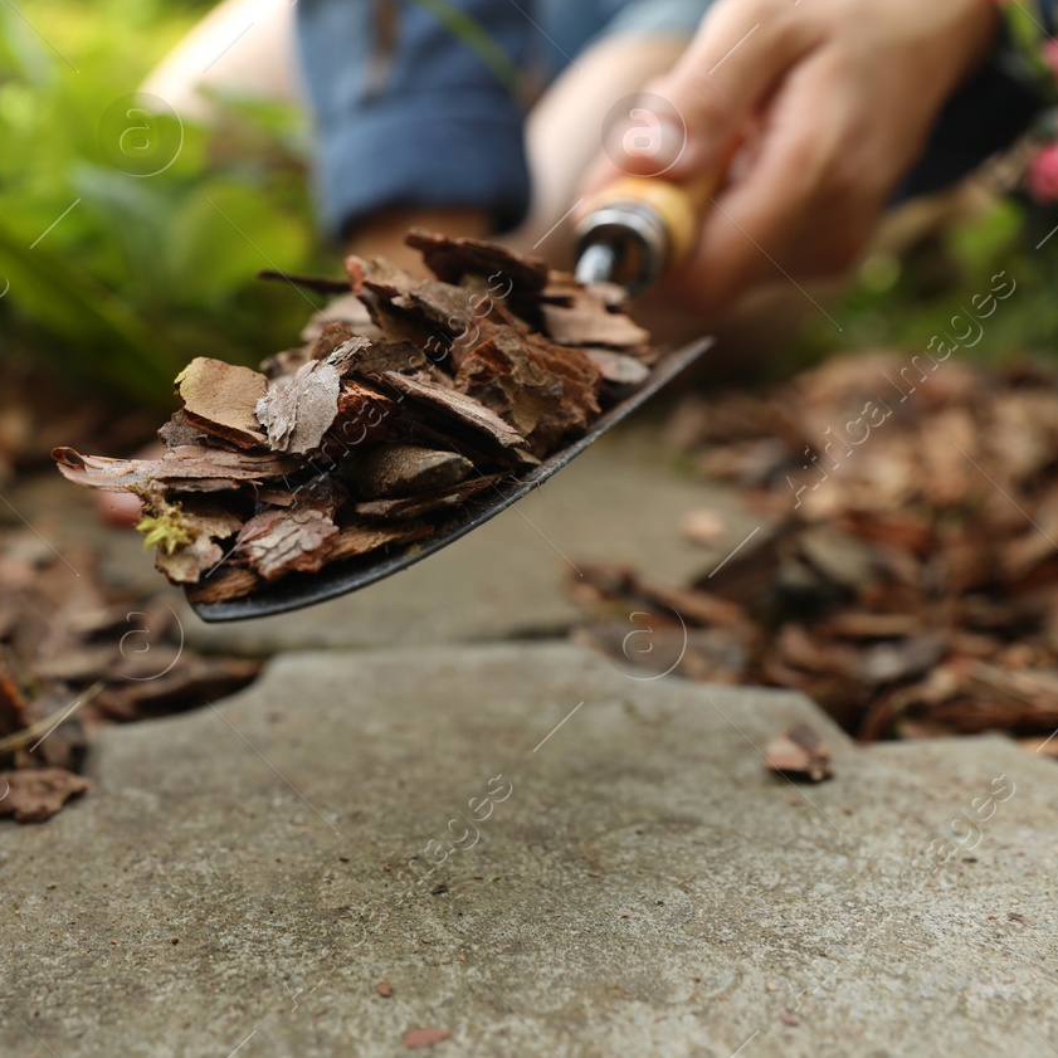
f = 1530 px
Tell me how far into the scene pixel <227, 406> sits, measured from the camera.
31.9 cm
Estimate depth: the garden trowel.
41.1 cm
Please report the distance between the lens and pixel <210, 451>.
31.5 cm
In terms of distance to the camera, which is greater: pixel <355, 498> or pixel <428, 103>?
pixel <428, 103>
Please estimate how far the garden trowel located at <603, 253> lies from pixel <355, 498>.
12.9 cm
